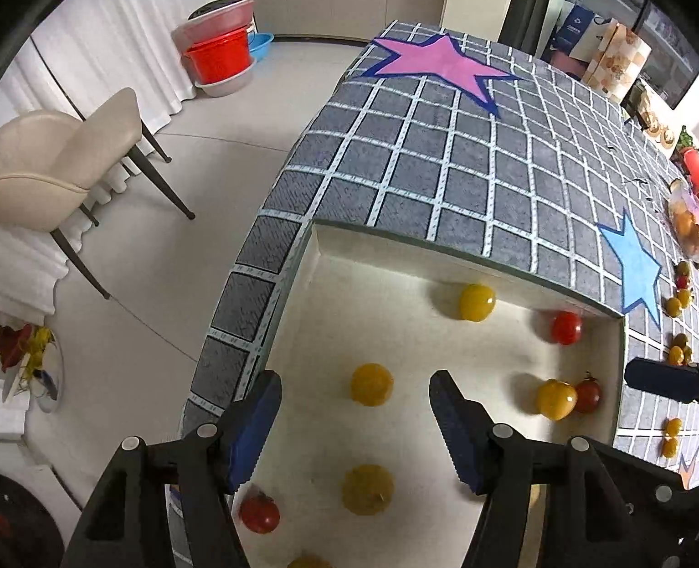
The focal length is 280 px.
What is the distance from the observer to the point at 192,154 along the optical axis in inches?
37.06

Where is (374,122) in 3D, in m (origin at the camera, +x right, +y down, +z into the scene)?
(0.020, -0.138, 0.210)

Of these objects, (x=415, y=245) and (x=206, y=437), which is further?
(x=415, y=245)

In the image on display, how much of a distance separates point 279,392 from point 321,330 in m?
0.050

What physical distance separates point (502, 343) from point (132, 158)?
0.823 meters

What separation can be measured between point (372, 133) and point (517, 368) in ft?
0.657

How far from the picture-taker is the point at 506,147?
204 millimetres

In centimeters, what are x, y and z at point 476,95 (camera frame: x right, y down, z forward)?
(13.6, -21.0, 23.3)

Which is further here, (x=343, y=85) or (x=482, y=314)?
(x=343, y=85)

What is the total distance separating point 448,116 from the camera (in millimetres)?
216

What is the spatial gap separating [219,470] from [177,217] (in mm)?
1007

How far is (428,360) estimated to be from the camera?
144 millimetres

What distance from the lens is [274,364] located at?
0.132 meters

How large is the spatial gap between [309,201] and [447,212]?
0.093 meters

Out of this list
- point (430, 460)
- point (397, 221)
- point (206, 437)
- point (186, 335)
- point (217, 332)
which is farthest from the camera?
point (186, 335)

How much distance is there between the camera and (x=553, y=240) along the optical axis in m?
0.172

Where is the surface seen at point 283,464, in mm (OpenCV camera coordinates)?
(-36, 95, 124)

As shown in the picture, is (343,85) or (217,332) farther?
(343,85)

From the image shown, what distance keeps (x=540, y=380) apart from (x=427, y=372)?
0.078m

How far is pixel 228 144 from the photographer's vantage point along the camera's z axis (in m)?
0.945

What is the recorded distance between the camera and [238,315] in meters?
0.156

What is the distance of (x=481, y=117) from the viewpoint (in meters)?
0.218

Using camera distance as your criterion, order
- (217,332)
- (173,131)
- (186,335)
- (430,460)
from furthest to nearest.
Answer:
(173,131) → (186,335) → (217,332) → (430,460)
